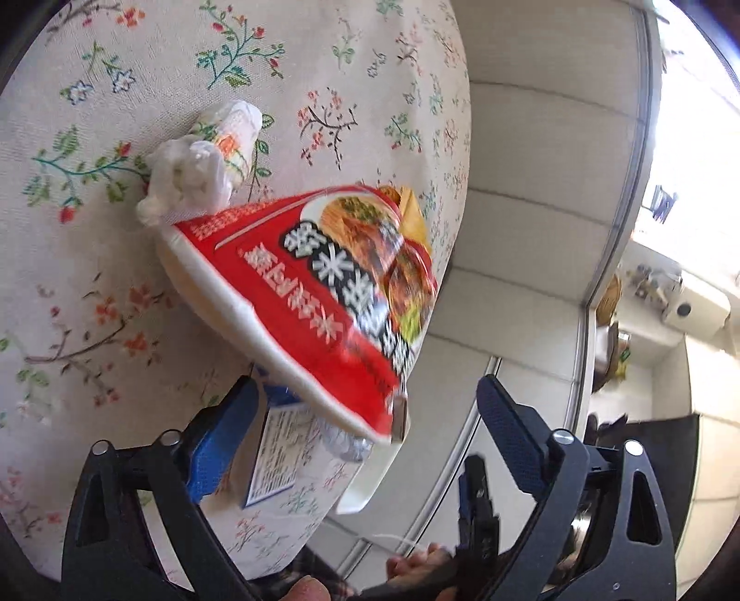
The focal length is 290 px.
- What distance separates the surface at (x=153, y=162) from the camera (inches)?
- 2.6 in
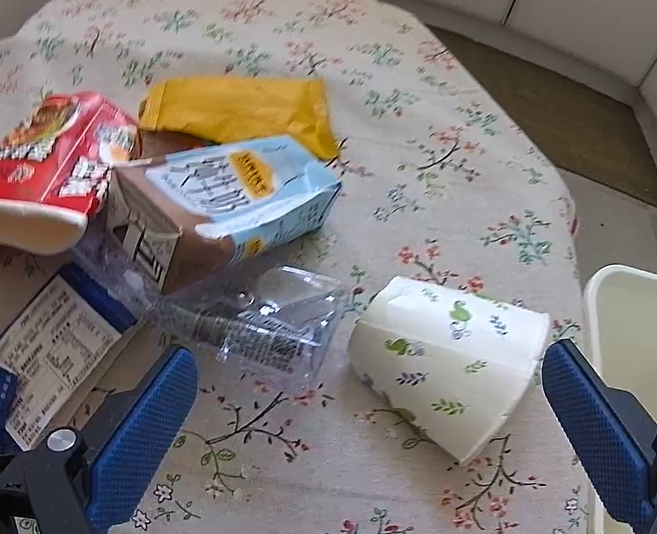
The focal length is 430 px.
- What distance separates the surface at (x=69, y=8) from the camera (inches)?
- 13.9 in
